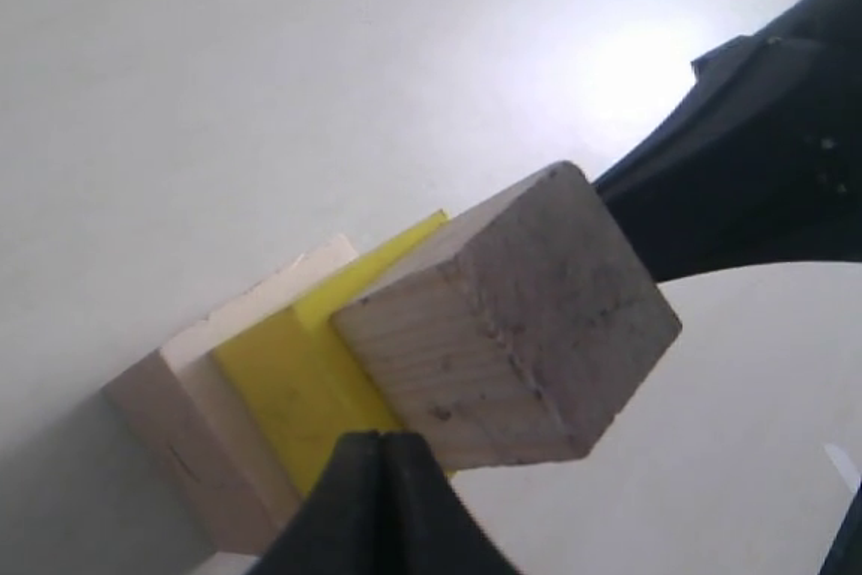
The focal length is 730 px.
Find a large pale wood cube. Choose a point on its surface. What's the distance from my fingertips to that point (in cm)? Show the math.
Where the fingertips would meet: pixel (390, 487), depth ≈ 12.0 cm
Large pale wood cube: pixel (508, 339), depth ≈ 14.1 cm
Ahead = object depth - fingertip depth = 14.1 - 12.0 = 2.1 cm
Right of the fingertips ≈ 2.3 cm
Down from the fingertips ≈ -2.3 cm
Total distance = √(ahead² + right² + down²) = √(2.1² + 2.3² + (-2.3)²) = 3.9 cm
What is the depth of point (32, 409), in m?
0.267
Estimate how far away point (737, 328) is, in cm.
49.1
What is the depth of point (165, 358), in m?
0.217
